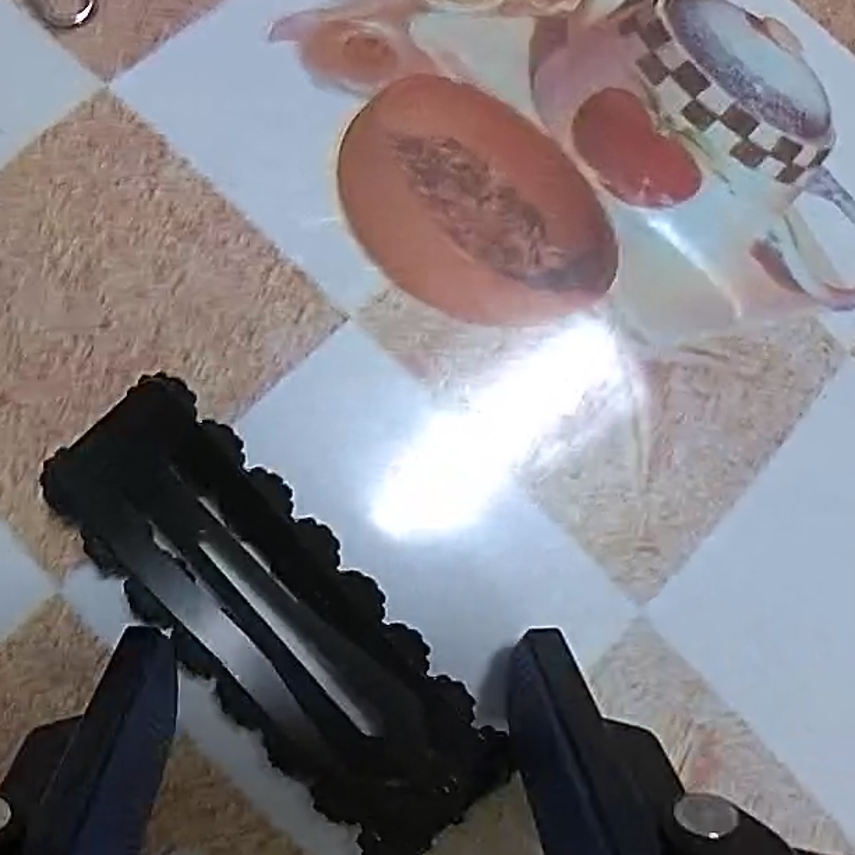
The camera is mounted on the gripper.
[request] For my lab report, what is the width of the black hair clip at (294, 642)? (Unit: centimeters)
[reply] 2.5
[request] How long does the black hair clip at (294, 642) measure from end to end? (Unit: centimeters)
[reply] 8.0
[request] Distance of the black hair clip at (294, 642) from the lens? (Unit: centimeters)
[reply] 11.9
